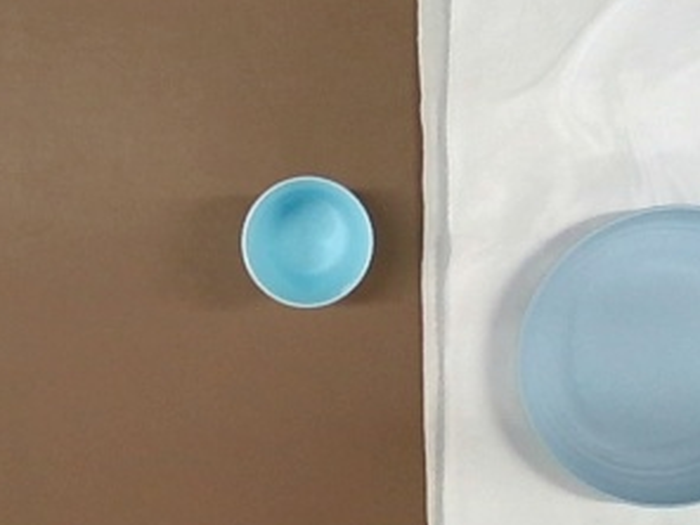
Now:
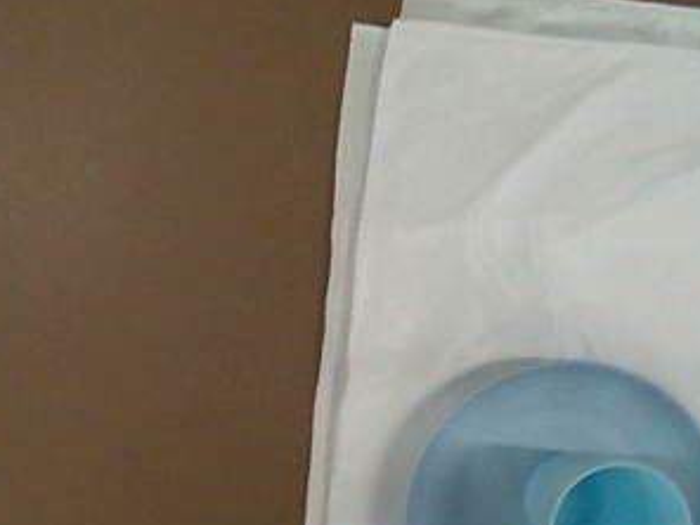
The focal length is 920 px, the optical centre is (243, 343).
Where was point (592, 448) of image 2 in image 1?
[691, 290]
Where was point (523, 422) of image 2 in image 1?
[622, 272]
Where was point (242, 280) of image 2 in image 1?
[342, 171]
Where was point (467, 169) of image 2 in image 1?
[544, 38]
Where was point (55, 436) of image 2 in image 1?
[186, 336]
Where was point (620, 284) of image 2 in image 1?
out of view
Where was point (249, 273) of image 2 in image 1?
[348, 163]
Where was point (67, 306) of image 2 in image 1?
[183, 215]
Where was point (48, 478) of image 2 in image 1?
[184, 375]
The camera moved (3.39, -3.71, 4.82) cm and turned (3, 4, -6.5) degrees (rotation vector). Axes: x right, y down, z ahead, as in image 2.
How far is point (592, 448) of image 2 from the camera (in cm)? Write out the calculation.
In image 1: (691, 290)
Lens distortion: small
Without the rotation = (691, 290) rotated by (-3, -4, 6.5) degrees = (614, 385)
Parallax in y = 385 - 448 = -63 px
Pixels from centre = 385 - 343 = 42 px
Depth = (focal length * move down - pixels from centre * move ahead) / parallax = (920 * (-3.71) - 42 * 4.82) / (-63) = (-3413.2 - 202.44) / (-63) = -3615.64 / (-63) = 57.4 cm
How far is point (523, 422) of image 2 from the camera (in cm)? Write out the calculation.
In image 1: (622, 272)
Lens distortion: small
Without the rotation = (622, 272) rotated by (-3, -4, 6.5) degrees = (551, 360)
Parallax in y = 360 - 422 = -62 px
Pixels from centre = 360 - 343 = 17 px
Depth = (focal length * move down - pixels from centre * move ahead) / parallax = (920 * (-3.71) - 17 * 4.82) / (-62) = (-3413.2 - 81.94) / (-62) = -3495.14 / (-62) = 56.4 cm
